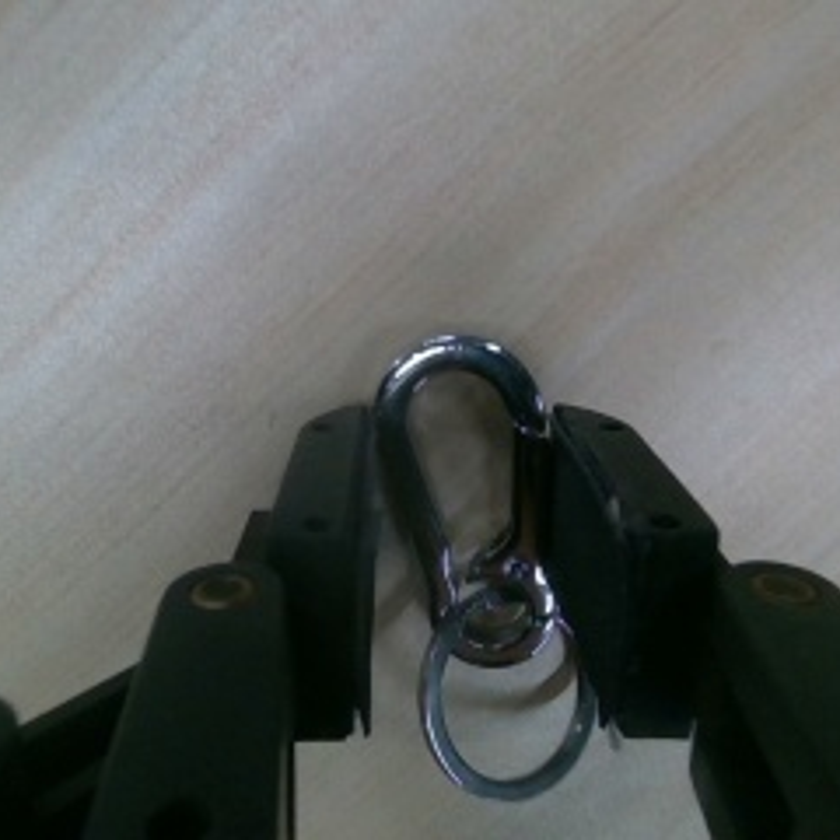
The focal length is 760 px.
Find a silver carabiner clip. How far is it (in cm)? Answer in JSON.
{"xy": [498, 624], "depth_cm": 9.7}
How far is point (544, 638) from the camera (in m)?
0.099
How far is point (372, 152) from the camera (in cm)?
10.1
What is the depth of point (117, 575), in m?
0.107
